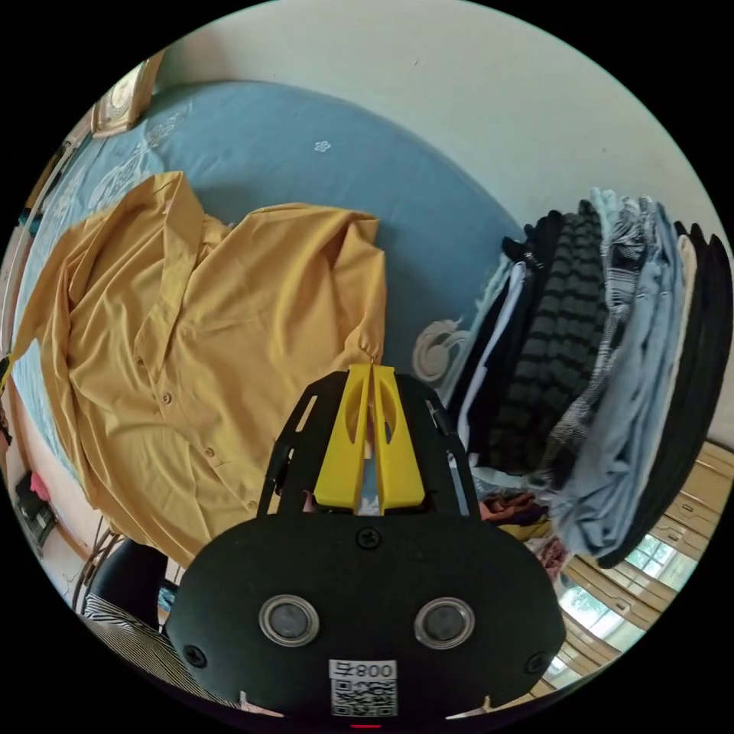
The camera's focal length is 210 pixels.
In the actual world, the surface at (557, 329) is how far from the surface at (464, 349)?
17.7 centimetres.
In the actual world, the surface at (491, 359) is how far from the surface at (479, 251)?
21.5 centimetres.
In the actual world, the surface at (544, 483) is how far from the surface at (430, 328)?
27.9 centimetres.
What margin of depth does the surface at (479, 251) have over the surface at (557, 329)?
14.4 centimetres.
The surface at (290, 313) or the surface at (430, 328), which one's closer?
The surface at (290, 313).
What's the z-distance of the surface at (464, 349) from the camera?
36.0 centimetres.
